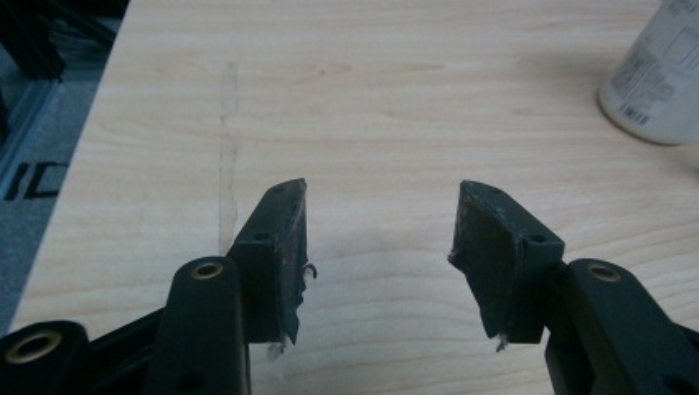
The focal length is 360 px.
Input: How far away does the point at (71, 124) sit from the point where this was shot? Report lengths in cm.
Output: 97.9 cm
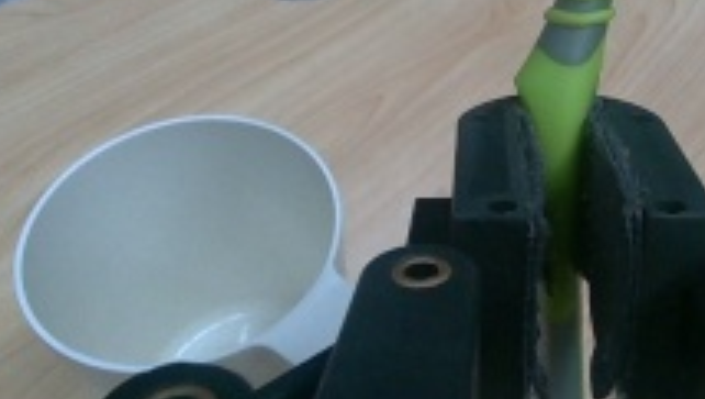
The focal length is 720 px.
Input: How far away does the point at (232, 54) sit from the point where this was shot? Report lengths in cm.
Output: 36.7 cm
